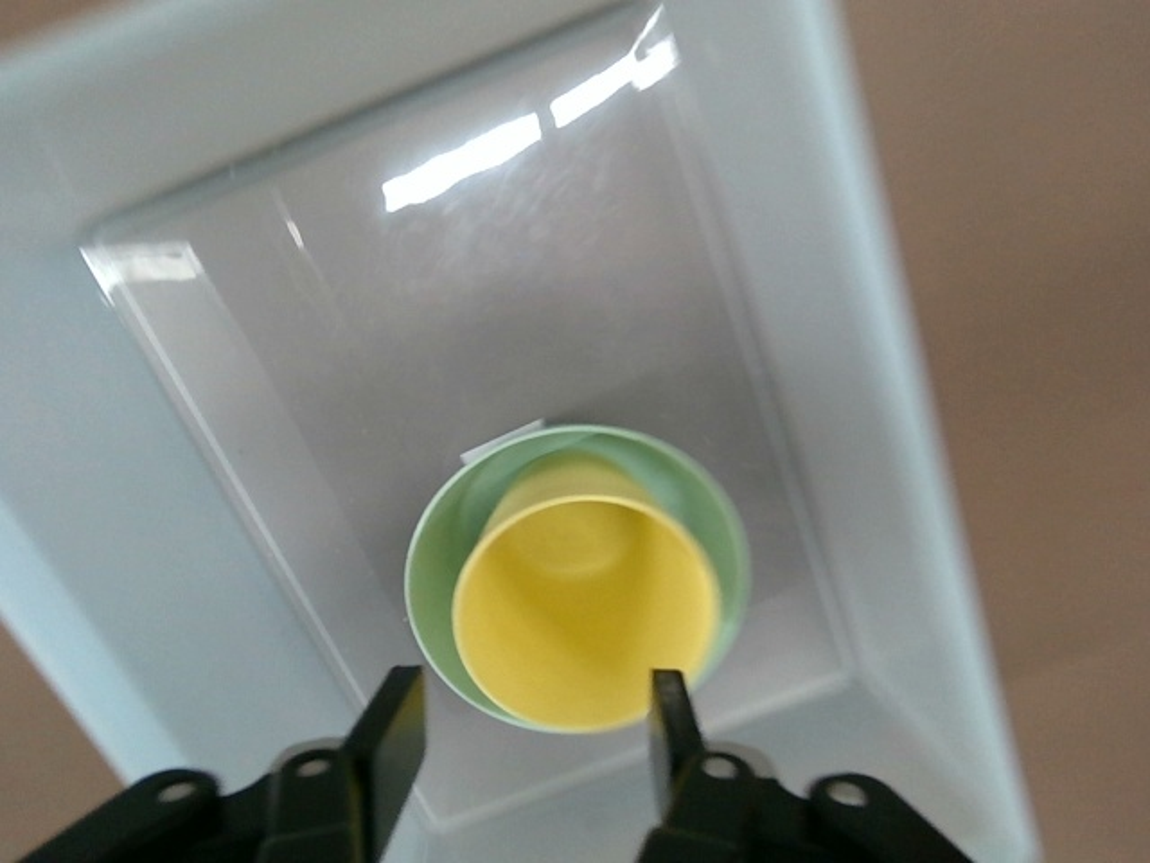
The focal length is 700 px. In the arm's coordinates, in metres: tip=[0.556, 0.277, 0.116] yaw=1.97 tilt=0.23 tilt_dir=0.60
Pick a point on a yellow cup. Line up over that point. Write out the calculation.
Yellow cup: pixel (584, 592)
Where the gripper would land: (539, 515)
Gap right in the picture ≈ 0.015 m
Gap up in the picture ≈ -0.023 m
Picture right, in the arm's axes = (cos(yaw), sin(yaw)) = (cos(1.97), sin(1.97)) = (-0.389, 0.921)
Picture up, in the arm's axes = (-sin(yaw), cos(yaw)) = (-0.921, -0.389)
Move = gap right × picture right + gap up × picture up = 0.015 × (-0.389, 0.921) + (-0.023) × (-0.921, -0.389) = (0.015, 0.023) m
New position = tip + move = (0.556, 0.277) + (0.015, 0.023) = (0.571, 0.300) m
Length of the move = √(0.015² + 0.023²) = 0.027 m
Lined up already (within 0.02 m)? 0.027 ≥ 0.02, so no
